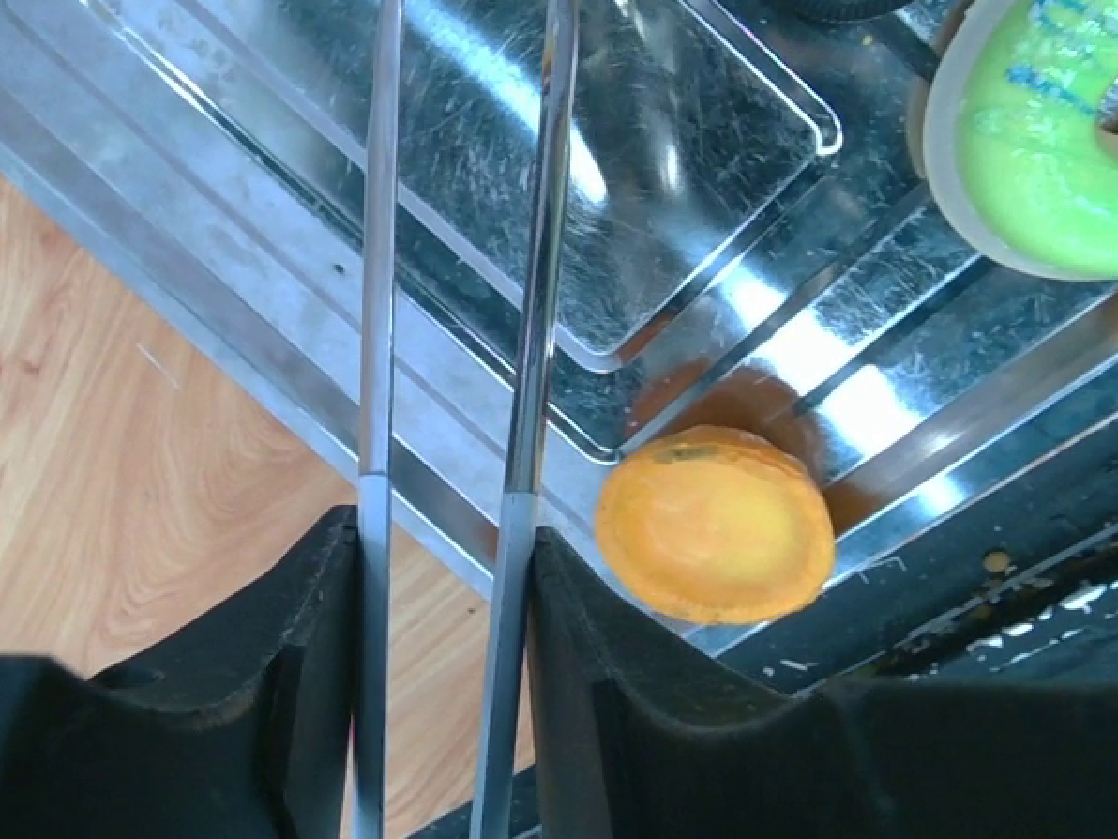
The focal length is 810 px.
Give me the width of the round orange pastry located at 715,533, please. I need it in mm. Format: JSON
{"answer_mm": 61}

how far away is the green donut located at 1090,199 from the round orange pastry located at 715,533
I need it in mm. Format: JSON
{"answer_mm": 109}

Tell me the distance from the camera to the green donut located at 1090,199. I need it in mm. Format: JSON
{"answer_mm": 151}

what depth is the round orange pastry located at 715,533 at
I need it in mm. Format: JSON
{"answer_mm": 218}

